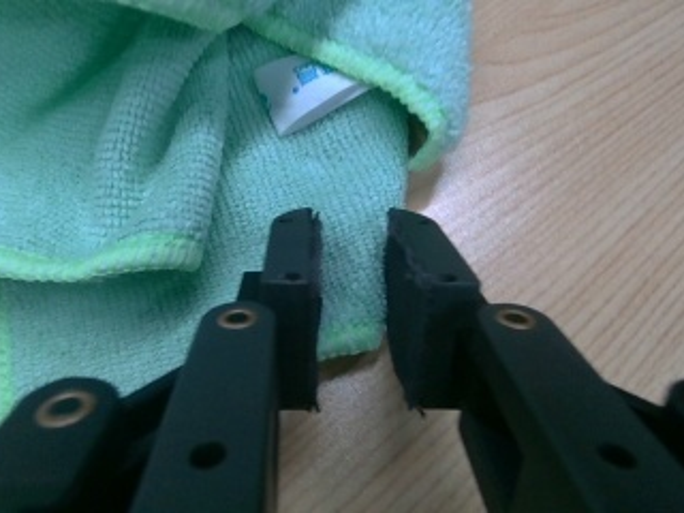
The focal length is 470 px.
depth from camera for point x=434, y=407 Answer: It's 8.1 cm away.
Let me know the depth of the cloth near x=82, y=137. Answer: Maybe 10.2 cm.
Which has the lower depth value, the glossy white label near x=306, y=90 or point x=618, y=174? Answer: The glossy white label near x=306, y=90, it seems.
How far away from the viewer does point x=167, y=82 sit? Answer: Point x=167, y=82 sits about 10.1 cm away.
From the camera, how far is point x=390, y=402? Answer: Depth: 10.3 cm.
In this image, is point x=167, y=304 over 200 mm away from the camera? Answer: No.
